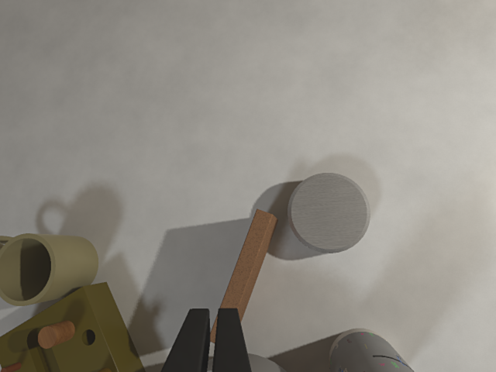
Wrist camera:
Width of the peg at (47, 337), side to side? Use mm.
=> Roughly 21 mm
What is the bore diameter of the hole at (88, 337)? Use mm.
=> Roughly 16 mm
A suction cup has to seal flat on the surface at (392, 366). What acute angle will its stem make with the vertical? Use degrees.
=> Roughly 90 degrees
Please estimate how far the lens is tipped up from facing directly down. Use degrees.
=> Roughly 14 degrees
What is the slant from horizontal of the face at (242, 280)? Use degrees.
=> Roughly 1 degree
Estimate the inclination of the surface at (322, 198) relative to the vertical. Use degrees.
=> Roughly 90 degrees
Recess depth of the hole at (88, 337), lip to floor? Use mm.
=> Roughly 15 mm
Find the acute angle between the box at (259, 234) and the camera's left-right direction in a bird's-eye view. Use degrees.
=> Roughly 69 degrees
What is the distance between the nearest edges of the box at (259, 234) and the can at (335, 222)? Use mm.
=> Roughly 12 mm
